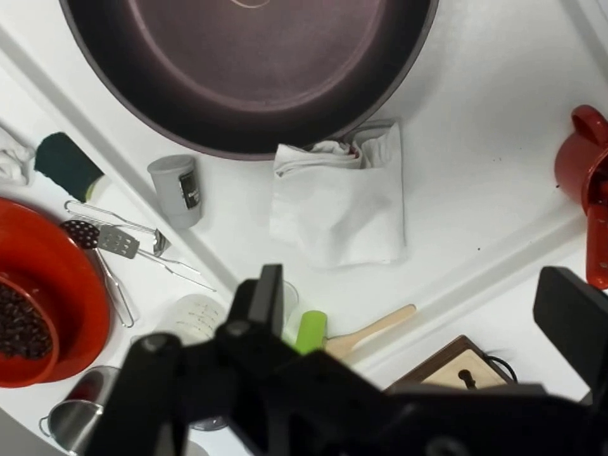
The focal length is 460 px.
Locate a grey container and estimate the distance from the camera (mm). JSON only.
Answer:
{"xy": [177, 190], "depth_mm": 472}

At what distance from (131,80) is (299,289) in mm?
276

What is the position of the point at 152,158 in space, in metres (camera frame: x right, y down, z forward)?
(-0.162, -0.075, 0.502)

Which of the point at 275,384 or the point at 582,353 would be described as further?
the point at 582,353

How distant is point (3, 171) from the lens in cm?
50.8

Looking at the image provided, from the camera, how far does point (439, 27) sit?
413 mm

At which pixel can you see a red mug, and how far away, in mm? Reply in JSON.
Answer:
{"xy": [579, 168], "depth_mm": 387}

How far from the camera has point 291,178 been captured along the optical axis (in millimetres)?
409

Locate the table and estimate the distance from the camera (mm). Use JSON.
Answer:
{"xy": [510, 320], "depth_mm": 513}

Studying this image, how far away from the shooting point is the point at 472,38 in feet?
1.356

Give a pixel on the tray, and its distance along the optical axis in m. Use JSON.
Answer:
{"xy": [465, 158], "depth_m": 0.453}

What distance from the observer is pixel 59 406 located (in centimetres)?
57.8

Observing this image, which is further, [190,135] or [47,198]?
[47,198]

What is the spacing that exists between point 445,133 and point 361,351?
261 mm

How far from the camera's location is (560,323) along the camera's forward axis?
0.137m

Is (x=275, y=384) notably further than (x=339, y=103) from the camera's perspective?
No

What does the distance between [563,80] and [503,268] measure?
0.190 metres

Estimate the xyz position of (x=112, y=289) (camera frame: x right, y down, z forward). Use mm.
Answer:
(-232, 75, 572)

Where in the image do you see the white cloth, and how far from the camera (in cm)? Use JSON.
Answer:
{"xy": [344, 215], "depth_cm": 41.8}

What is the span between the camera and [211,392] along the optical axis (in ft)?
0.336

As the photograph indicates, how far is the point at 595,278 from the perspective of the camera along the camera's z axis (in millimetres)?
314

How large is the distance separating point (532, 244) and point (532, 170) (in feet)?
0.261
